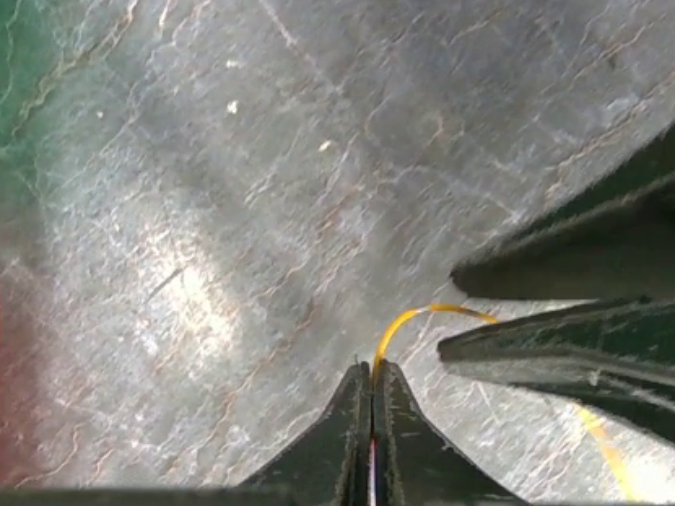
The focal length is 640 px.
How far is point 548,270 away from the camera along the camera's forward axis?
12.6 cm

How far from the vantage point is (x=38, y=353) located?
180 millimetres

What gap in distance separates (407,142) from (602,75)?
5.7cm

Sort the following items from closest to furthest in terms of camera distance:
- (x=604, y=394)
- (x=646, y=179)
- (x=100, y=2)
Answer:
(x=646, y=179)
(x=604, y=394)
(x=100, y=2)

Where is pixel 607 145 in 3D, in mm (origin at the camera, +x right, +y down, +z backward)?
(76, -30, -177)

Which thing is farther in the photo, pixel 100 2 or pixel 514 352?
pixel 100 2

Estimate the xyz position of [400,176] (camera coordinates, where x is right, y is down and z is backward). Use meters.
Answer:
(0.018, -0.021, -0.177)

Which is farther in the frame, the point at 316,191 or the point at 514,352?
the point at 316,191

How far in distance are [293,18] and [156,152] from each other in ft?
0.163

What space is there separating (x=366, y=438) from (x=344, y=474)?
17 millimetres

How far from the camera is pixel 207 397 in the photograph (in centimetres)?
18.4

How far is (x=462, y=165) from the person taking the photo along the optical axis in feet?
0.579

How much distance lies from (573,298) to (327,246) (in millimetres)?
71

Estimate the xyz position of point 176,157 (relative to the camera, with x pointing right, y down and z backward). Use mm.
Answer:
(-42, -25, -174)

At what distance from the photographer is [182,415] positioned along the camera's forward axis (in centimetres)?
18.4

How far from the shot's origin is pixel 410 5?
0.558 ft

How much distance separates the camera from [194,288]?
0.179 meters

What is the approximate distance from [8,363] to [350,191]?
0.106 meters

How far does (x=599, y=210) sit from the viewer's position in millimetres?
110

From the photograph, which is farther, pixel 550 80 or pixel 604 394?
pixel 550 80

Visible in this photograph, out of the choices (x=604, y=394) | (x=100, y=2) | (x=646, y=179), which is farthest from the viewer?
(x=100, y=2)

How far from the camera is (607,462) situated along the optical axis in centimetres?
19.2
